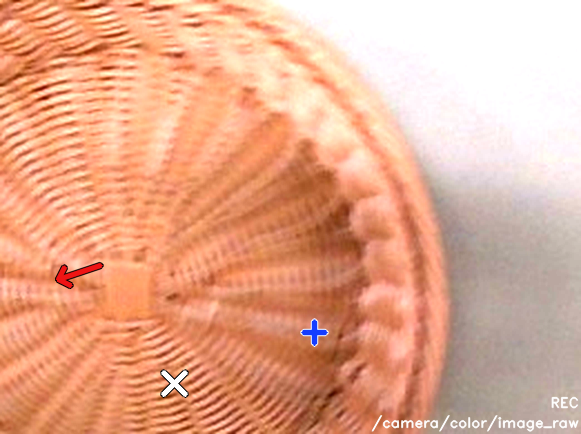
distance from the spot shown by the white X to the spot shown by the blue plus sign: 7.7 cm.
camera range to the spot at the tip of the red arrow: 42.9 cm.
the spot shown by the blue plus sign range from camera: 41.2 cm.
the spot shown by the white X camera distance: 42.9 cm.
